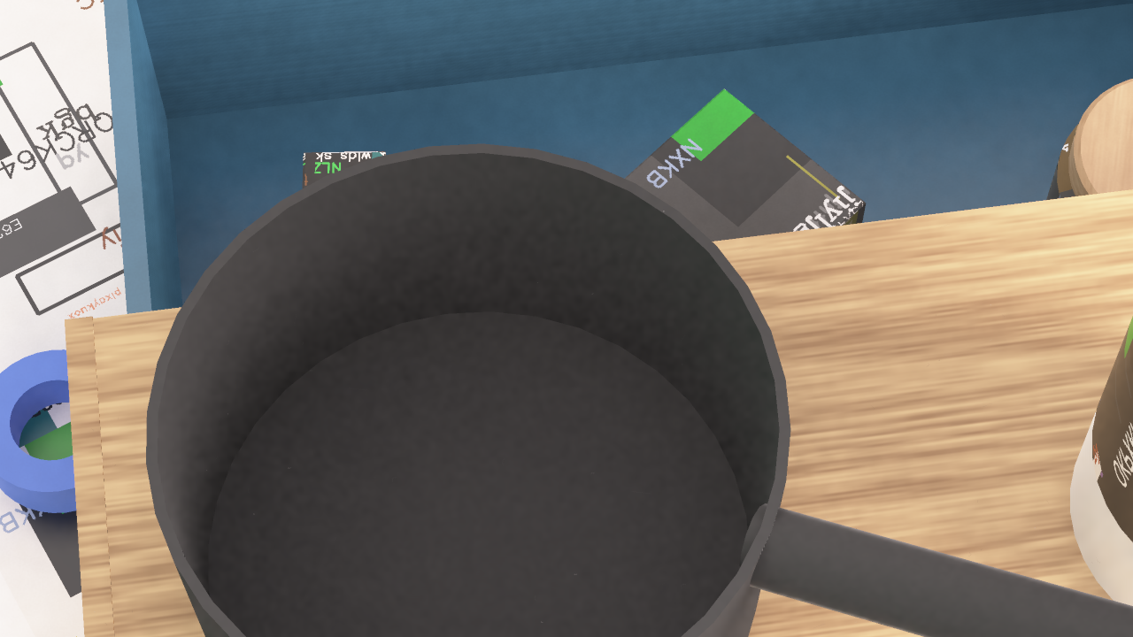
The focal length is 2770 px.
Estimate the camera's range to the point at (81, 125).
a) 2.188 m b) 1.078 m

b) 1.078 m

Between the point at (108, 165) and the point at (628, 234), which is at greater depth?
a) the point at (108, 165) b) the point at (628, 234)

a) the point at (108, 165)

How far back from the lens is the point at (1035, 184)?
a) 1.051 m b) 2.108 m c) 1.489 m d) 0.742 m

a) 1.051 m

